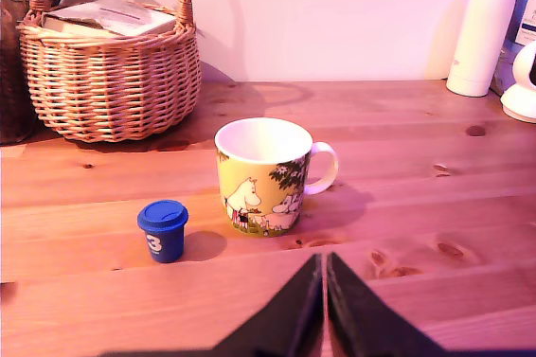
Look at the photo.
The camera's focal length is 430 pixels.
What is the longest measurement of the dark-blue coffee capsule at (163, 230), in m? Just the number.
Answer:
0.049
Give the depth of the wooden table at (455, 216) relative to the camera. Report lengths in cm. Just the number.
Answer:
42.1
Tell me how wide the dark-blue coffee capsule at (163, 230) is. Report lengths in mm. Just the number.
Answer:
28
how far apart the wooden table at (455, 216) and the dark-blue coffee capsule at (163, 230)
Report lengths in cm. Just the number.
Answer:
27.2
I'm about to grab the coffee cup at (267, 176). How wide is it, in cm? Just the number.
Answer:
10.9
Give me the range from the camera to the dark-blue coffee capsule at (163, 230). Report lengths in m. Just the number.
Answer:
0.312
